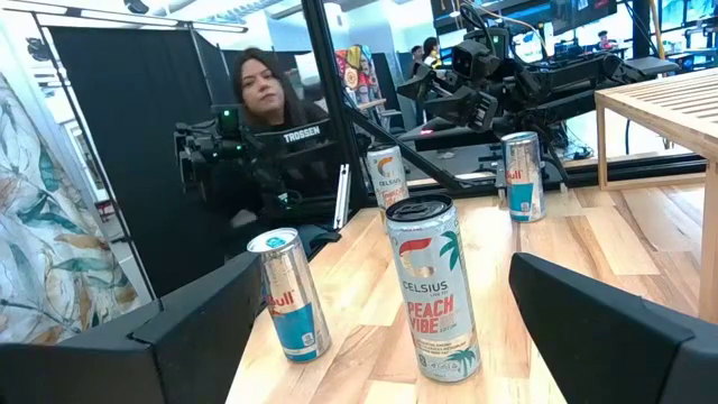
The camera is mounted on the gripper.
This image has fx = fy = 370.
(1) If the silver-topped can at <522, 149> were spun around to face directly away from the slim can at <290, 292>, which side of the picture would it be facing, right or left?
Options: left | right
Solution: right
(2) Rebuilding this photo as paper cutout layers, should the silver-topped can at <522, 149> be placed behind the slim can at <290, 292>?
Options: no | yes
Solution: yes
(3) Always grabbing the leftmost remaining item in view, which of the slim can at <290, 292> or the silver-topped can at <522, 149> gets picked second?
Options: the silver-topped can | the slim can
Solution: the silver-topped can
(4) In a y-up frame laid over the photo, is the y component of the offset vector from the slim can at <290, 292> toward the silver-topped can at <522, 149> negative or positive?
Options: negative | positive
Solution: positive
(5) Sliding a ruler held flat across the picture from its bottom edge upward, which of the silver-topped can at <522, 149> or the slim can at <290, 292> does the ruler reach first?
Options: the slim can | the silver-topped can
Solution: the slim can
